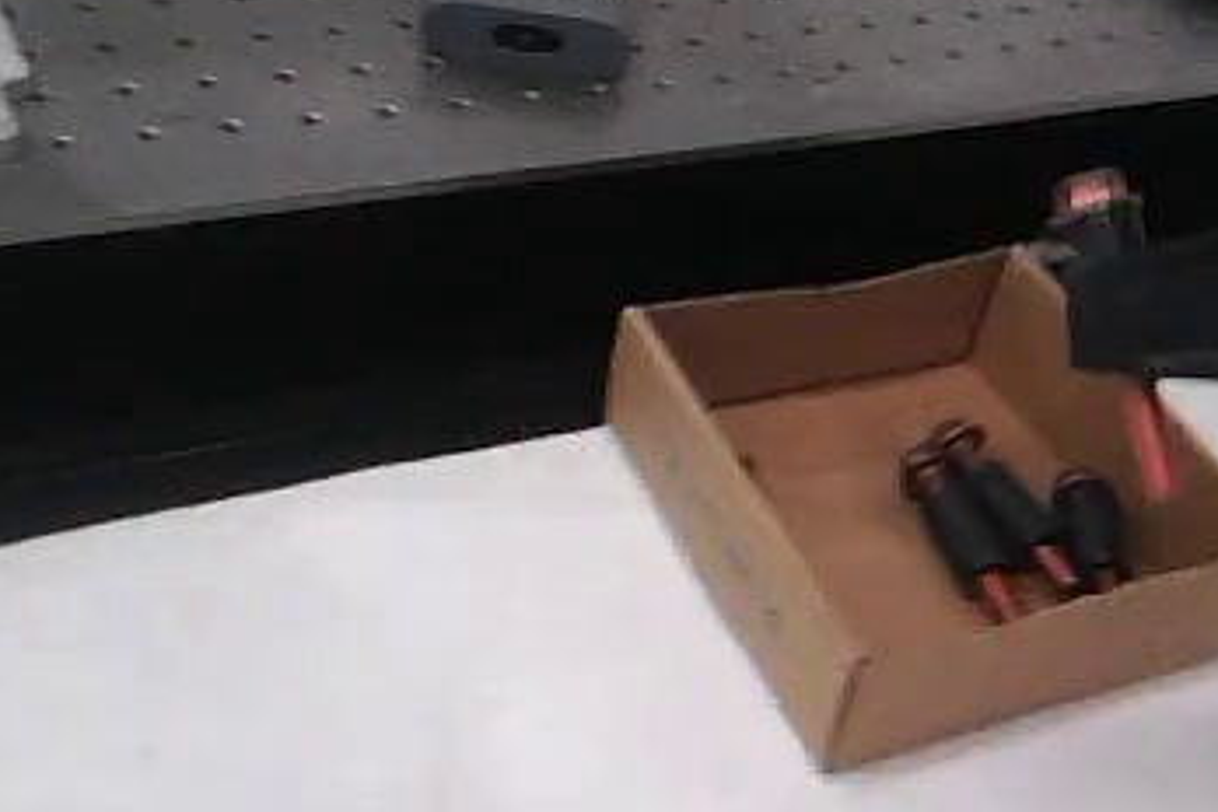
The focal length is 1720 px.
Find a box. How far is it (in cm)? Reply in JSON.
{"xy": [855, 666], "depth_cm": 44.2}
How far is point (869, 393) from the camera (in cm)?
59.0
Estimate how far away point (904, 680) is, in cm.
45.5
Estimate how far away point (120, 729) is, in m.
0.444
